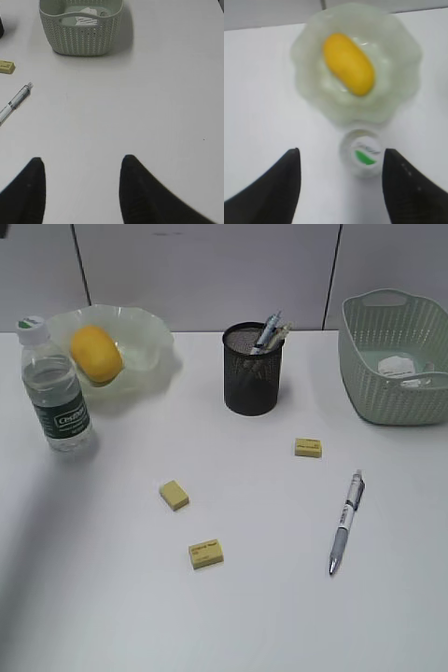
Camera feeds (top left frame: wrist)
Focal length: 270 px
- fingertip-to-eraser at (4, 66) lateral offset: Left 13.6 cm
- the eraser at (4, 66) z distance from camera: 48.9 cm
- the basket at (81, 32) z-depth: 47.1 cm
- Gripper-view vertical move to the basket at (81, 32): Up
